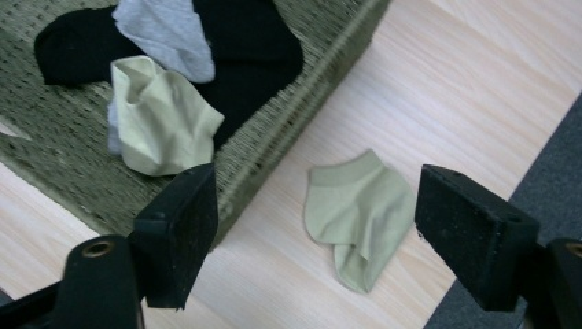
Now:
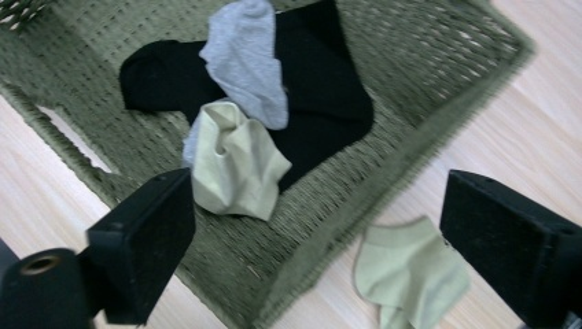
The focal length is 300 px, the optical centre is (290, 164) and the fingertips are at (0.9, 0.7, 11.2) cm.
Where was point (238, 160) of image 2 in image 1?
[161, 113]
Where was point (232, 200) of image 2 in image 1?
[163, 158]
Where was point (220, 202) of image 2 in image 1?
[151, 162]
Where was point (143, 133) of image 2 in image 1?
[71, 109]
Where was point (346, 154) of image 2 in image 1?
[280, 99]
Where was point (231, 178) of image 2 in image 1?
[152, 131]
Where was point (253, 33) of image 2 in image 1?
out of view
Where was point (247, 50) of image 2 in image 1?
[163, 6]
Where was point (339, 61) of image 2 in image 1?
[261, 5]
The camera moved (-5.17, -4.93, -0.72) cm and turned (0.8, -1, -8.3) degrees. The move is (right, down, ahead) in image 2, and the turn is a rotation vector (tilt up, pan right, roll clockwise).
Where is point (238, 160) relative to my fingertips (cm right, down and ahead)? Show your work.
In image 1: (161, 113)
Lens distortion: small
With the camera's turn undone = (161, 113) rotated by (-0.8, 1, 8.3) degrees = (176, 100)
Disparity in x = 176 − 238 = -62 px
Pixels from centre = 176 − 290 = -114 px
Depth = (focal length × move right − pixels from centre × move ahead) ÷ disparity = (300 × (-5.17) − (-114) × (-0.72)) ÷ (-62) = (-1551 − 82.08) ÷ (-62) = -1633.08 ÷ (-62) = 26.3 cm
Right of the camera = (x − centre x) × depth ÷ focal length = (238 − 290) × 26.3 ÷ 300 = -4.6 cm
Down from the camera = (y − centre y) × depth ÷ focal length = (160 − 164) × 26.3 ÷ 300 = -0.4 cm
From the fingertips = (right, down, depth) − fingertips = (-4.6, -0.4, 26.3) − (0.9, 0.7, 11.2) = (-5.5, -1.1, 15.1) cm
Between the fingers? no
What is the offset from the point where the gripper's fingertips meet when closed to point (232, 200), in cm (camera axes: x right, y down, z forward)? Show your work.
In image 1: (163, 158)
Lens distortion: small
With the camera's turn undone = (163, 158) rotated by (-0.8, 1, 8.3) degrees = (171, 144)
Disparity in x = 171 − 232 = -61 px
Pixels from centre = 171 − 290 = -119 px
Depth = (focal length × move right − pixels from centre × move ahead) ÷ disparity = (300 × (-5.17) − (-119) × (-0.72)) ÷ (-61) = (-1551 − 85.68) ÷ (-61) = -1636.68 ÷ (-61) = 26.8 cm
Right of the camera = (x − centre x) × depth ÷ focal length = (232 − 290) × 26.8 ÷ 300 = -5.2 cm
Down from the camera = (y − centre y) × depth ÷ focal length = (200 − 164) × 26.8 ÷ 300 = 3.2 cm
From the fingertips = (right, down, depth) − fingertips = (-5.2, 3.2, 26.8) − (0.9, 0.7, 11.2) = (-6.1, 2.5, 15.6) cm
Between the fingers? no
